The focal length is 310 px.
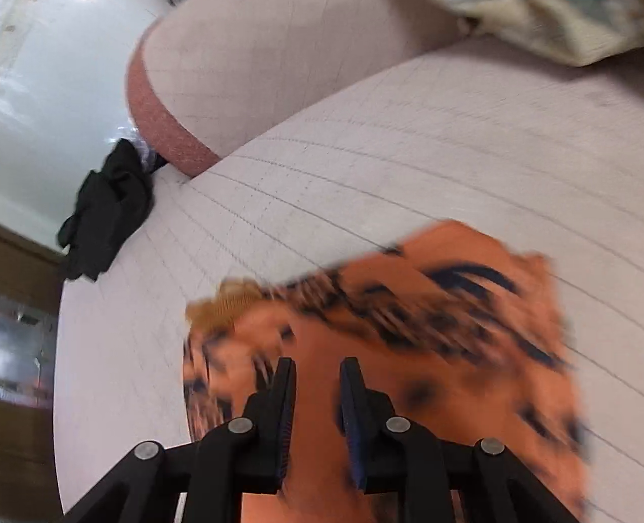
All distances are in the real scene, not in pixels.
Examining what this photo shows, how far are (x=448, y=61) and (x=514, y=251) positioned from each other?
0.223 meters

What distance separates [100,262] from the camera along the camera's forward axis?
1.363 feet

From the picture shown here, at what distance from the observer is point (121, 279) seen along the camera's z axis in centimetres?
40.2

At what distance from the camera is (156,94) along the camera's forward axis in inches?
13.05

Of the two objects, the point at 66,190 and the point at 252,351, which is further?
the point at 66,190

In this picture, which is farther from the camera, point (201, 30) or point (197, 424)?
point (201, 30)

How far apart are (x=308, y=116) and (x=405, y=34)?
15.5 centimetres

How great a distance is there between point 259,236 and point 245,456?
0.227 m

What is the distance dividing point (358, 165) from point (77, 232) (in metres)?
0.483

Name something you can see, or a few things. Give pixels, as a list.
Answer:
- blurred orange cloth (434, 332)

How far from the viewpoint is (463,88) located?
0.228m

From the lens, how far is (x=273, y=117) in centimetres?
36.6

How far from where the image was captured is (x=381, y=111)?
26.8cm

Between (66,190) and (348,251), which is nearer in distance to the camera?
(348,251)

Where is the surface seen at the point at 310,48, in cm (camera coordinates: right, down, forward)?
(-1.1, -24.6, 29.5)

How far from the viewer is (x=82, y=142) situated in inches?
24.38

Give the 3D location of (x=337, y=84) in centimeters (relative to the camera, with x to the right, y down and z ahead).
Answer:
(2.1, -21.6, 33.4)

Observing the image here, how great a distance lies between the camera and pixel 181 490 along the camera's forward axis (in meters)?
0.059
